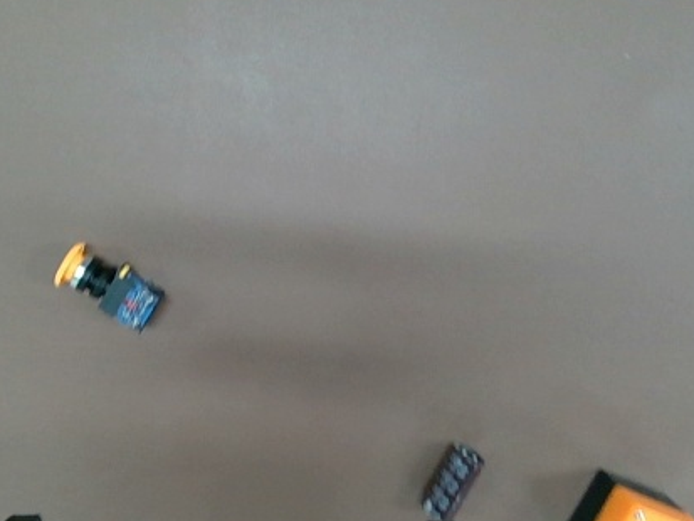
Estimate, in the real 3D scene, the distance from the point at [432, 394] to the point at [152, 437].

About 9.6 inches.

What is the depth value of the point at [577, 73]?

About 20.4 inches.

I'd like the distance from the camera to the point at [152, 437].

About 21.3 inches.

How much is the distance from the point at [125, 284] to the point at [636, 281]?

About 16.1 inches.

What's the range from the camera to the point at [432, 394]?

About 21.8 inches.

